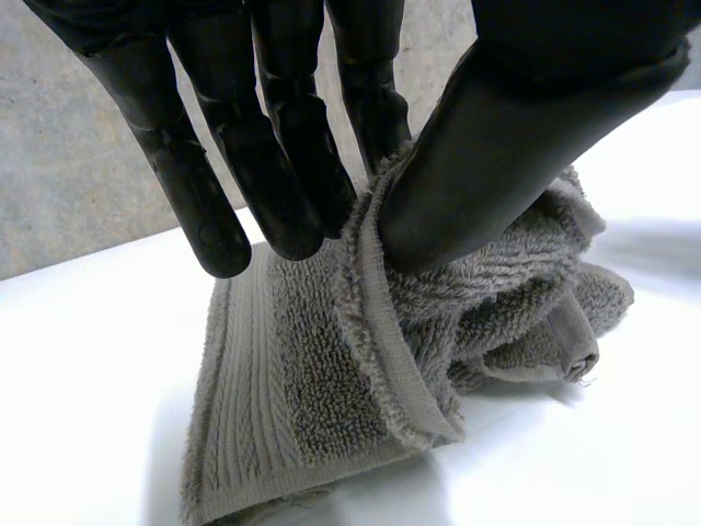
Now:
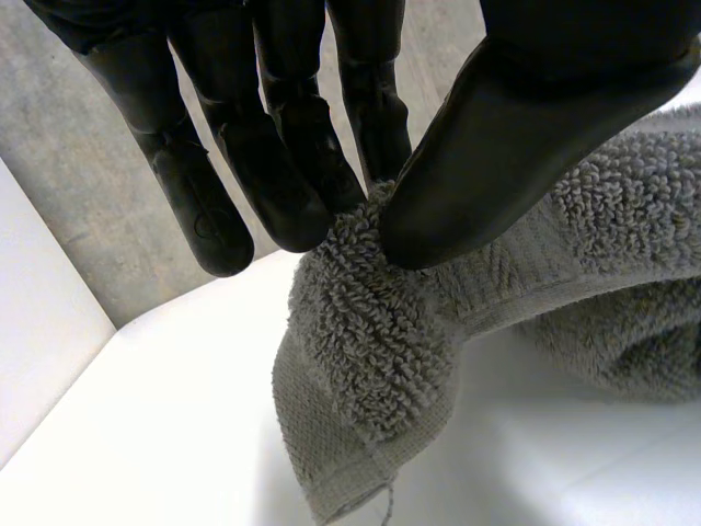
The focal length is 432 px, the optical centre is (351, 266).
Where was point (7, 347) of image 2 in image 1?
out of view
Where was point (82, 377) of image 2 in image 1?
out of view
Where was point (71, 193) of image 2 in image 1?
out of view
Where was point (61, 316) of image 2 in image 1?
out of view
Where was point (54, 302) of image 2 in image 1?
out of view
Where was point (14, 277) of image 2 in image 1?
out of view
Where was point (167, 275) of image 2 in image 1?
[23, 246]
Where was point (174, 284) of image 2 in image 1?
[32, 256]
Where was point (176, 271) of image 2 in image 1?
[36, 242]
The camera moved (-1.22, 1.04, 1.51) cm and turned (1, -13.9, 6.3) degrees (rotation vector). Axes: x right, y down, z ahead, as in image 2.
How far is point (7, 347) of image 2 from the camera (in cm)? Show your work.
In image 1: out of view, so can't triangulate
Estimated depth ≈ 42.7 cm
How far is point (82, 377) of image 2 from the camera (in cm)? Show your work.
In image 1: out of view, so can't triangulate
Estimated depth ≈ 48.7 cm
